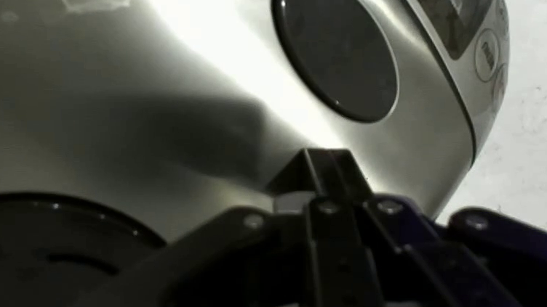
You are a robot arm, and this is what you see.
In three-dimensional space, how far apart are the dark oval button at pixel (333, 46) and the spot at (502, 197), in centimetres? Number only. 41.1
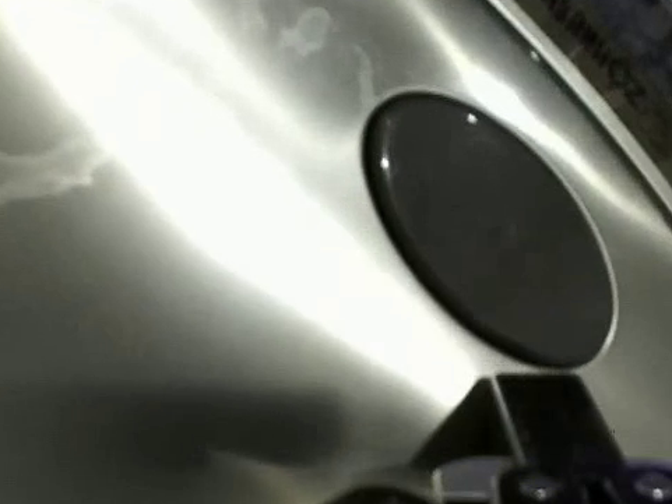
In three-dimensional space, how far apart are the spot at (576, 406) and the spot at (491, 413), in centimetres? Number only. 1.3
